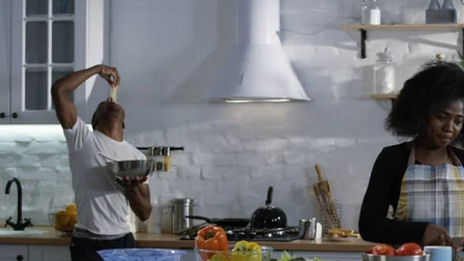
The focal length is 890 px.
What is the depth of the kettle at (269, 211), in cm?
507.0
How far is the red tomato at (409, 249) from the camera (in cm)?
256.8
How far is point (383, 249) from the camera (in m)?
2.588
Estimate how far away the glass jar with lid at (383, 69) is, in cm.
524.2
